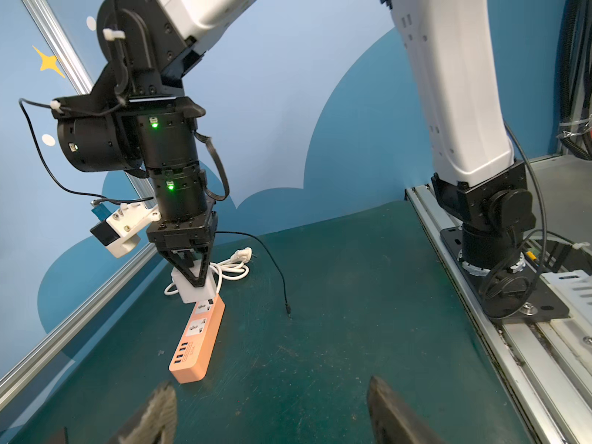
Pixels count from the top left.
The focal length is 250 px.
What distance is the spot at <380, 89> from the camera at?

Roughly 0.546m

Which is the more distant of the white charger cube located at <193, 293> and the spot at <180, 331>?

The spot at <180, 331>

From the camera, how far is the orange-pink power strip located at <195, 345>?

Roughly 0.360m

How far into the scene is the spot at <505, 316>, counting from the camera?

Roughly 0.303m

